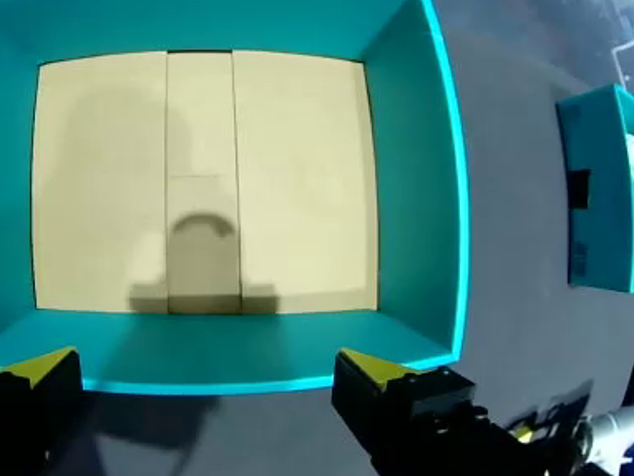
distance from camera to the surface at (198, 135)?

12.2 inches

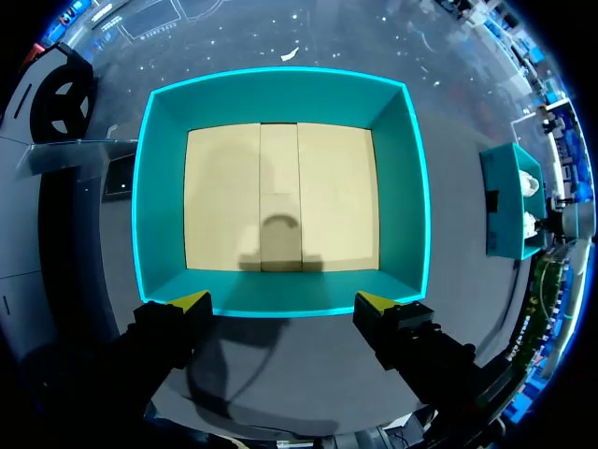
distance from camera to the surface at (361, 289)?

9.7 inches

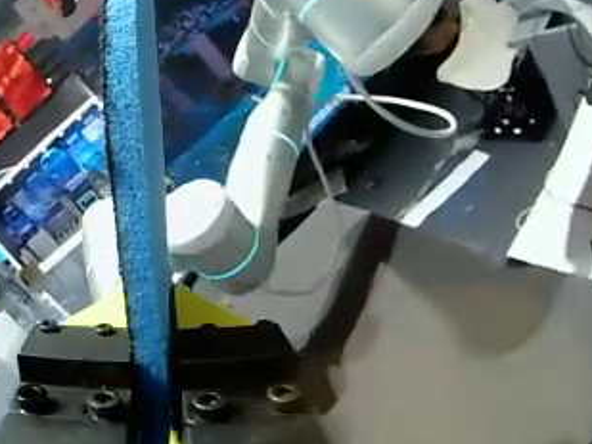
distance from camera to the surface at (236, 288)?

20.7 inches

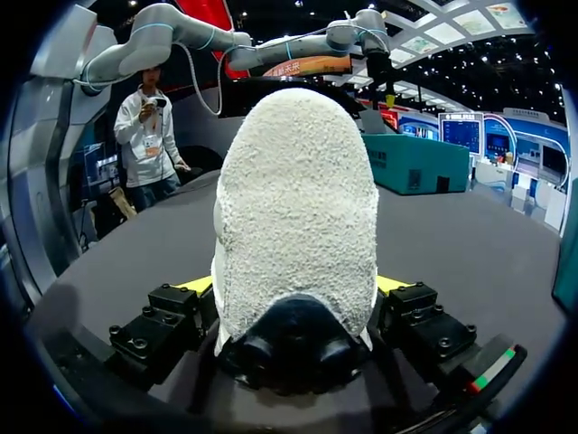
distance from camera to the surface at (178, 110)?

83.3 inches

